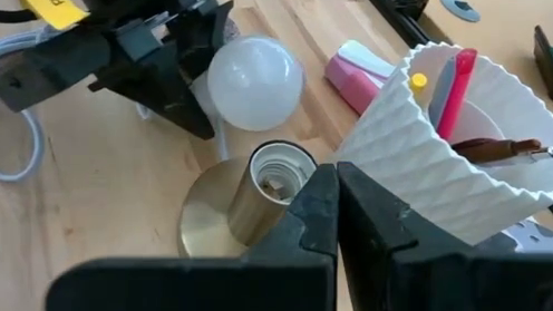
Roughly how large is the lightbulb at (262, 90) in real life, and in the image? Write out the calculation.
True size ≈ 5.5 cm
Opposite edges: (220, 49), (288, 116)
Size in the image = √((288 − 220)² + (116 − 49)²) = 95 px
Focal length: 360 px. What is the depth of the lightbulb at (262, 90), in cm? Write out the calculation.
Depth = focal length × true size ÷ size in the image = 360 × 5.5 ÷ 95 = 20.8 cm
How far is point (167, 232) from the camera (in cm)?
22.3
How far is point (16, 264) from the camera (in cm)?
18.6
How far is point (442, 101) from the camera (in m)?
0.222
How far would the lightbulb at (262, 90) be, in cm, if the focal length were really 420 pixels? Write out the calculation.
Depth = focal length × true size ÷ size in the image = 420 × 5.5 ÷ 95 = 24.3 cm
